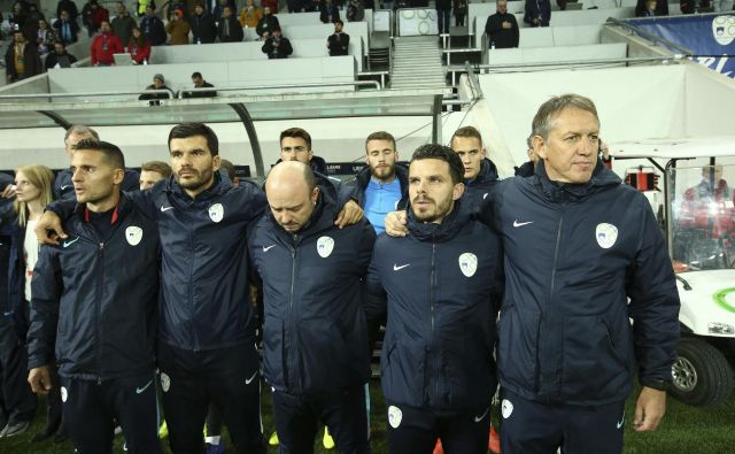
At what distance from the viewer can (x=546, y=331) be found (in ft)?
8.32

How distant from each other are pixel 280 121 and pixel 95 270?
477cm

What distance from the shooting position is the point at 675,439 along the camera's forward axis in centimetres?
443

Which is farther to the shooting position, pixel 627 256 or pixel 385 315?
pixel 385 315

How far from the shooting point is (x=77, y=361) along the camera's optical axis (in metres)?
3.22

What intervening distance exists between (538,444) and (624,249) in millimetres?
902

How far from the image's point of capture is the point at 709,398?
15.4 ft

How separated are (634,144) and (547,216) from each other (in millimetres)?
3451

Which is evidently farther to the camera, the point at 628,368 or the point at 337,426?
the point at 337,426

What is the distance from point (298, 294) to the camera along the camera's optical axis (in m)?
3.01

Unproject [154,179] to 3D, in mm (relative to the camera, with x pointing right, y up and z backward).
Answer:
(-1618, 358, -4660)

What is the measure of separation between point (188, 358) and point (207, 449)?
1.41m

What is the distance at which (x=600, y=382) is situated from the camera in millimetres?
2514

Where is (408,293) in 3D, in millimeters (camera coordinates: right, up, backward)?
(186, -304, -2803)

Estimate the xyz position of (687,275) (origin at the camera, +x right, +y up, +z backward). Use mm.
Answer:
(2619, -395, -5023)

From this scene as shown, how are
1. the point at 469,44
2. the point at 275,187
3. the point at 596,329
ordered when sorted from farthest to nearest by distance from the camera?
the point at 469,44 > the point at 275,187 > the point at 596,329

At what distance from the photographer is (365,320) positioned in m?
3.16

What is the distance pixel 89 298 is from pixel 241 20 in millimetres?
15459

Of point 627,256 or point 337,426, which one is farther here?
point 337,426

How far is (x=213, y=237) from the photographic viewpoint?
325cm

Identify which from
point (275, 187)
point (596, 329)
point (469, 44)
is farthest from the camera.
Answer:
point (469, 44)

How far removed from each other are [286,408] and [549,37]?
14.0 meters

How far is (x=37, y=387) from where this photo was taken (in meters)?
3.47
